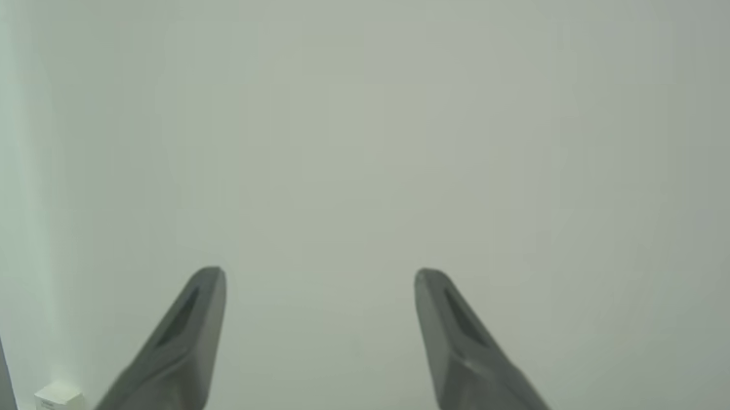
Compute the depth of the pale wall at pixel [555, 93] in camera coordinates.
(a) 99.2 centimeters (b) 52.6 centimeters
(b) 52.6 centimeters
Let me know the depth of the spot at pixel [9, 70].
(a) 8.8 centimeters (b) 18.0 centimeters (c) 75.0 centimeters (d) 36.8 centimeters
(c) 75.0 centimeters
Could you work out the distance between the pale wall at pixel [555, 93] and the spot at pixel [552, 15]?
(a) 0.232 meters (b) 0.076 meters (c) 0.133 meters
(b) 0.076 meters
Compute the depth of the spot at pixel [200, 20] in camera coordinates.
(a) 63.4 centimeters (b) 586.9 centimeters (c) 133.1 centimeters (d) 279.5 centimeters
(a) 63.4 centimeters
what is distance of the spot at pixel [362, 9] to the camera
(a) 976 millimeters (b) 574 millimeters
(b) 574 millimeters
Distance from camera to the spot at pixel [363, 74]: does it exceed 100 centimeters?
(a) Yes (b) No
(b) No
